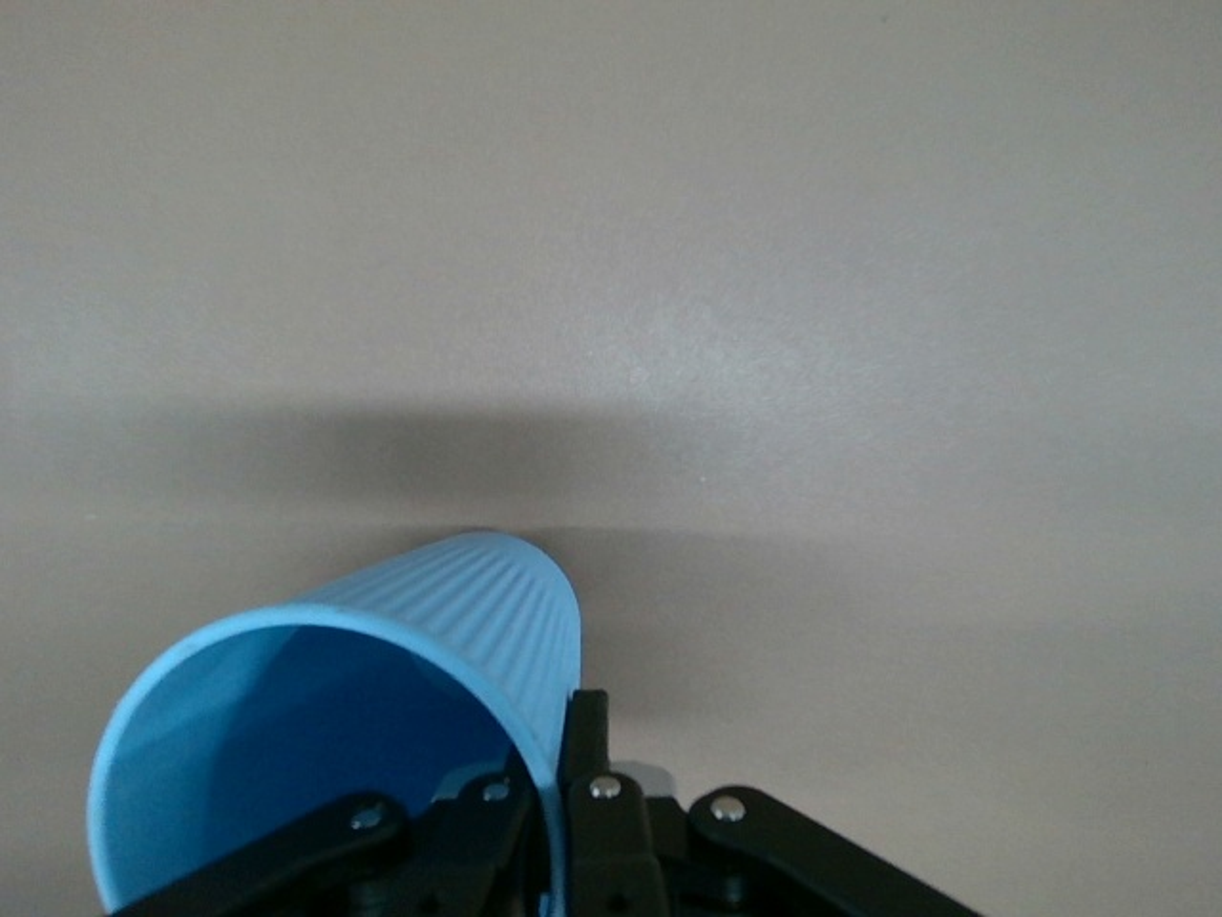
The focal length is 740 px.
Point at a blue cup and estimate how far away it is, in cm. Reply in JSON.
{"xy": [392, 682], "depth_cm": 21.4}
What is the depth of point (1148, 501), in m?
0.244
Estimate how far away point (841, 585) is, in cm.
24.4
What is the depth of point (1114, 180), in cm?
23.6
